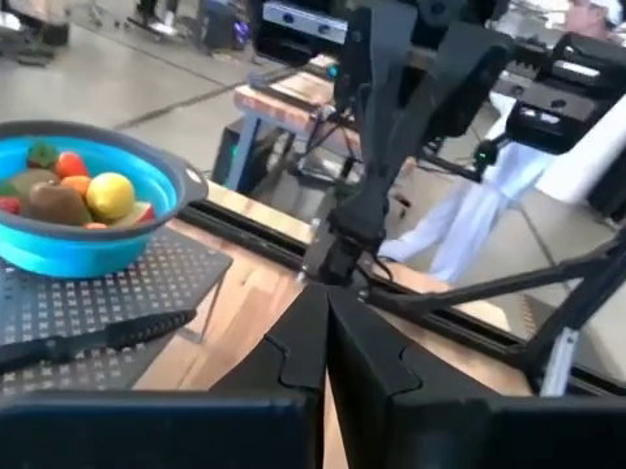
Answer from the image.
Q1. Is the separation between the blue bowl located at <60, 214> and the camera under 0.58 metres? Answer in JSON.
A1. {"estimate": true}

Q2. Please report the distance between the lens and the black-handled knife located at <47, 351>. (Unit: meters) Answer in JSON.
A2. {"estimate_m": 0.29}

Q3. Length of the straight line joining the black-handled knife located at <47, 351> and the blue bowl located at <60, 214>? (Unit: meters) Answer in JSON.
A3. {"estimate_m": 0.11}

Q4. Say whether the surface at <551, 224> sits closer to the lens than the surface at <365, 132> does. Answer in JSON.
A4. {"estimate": false}

